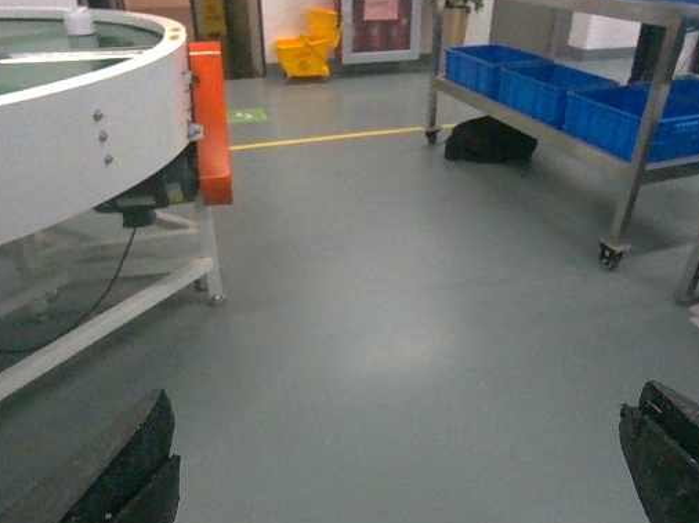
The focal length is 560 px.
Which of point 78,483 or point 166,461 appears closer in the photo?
point 78,483

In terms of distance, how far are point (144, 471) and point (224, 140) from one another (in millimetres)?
1440

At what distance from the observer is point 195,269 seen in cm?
170.7

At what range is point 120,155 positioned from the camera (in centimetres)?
112.6

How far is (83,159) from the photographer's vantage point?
1.054m

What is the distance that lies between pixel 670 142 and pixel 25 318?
7.029 feet

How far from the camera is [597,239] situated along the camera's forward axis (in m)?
2.217

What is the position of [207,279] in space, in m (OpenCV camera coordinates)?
(-0.450, 0.058, 1.781)

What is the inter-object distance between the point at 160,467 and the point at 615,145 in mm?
2123

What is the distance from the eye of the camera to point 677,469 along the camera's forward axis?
0.287 feet

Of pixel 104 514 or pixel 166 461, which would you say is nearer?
pixel 104 514

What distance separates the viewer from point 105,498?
0.080 m

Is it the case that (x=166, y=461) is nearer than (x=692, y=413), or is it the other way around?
(x=692, y=413)

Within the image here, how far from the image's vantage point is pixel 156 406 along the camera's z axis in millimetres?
94

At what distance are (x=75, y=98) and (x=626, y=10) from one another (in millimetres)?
1635

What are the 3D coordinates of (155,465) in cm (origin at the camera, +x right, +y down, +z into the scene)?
(-3.4, 3.6, 9.6)

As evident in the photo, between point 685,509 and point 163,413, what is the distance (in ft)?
0.288

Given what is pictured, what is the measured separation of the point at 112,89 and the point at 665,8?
1528 mm

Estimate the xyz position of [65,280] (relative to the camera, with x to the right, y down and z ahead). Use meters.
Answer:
(-0.862, 0.059, 1.703)

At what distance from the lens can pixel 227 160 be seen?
145.9cm

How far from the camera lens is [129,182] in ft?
3.827
